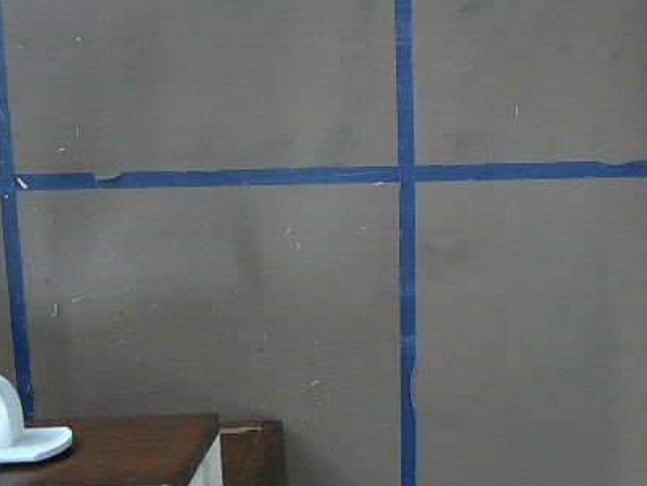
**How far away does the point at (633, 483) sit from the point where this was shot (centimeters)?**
46.3 cm

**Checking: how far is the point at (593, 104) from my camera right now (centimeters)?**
43.0 cm

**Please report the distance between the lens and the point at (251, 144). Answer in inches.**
17.7 in

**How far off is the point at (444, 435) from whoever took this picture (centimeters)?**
46.7 cm

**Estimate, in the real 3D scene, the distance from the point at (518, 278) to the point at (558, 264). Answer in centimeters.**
2.6 cm

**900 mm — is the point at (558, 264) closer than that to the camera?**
Yes

